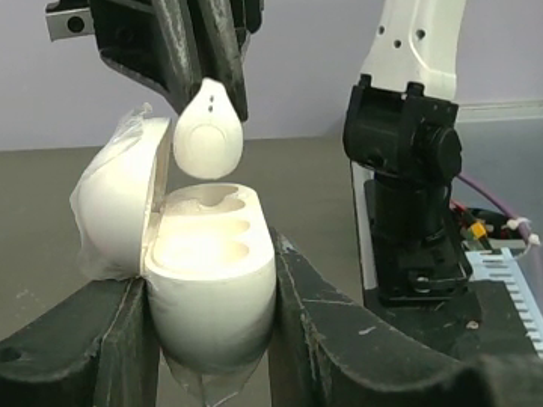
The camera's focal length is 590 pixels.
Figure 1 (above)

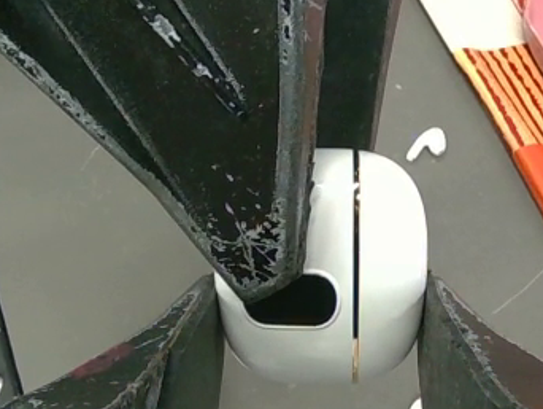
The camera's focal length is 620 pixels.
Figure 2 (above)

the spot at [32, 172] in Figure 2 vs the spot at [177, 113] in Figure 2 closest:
the spot at [177, 113] in Figure 2
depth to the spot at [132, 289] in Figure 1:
10.3 cm
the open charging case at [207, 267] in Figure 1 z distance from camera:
10.2 cm
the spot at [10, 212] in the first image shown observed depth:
67.5 cm
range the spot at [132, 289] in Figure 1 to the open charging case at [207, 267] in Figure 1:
1.4 cm
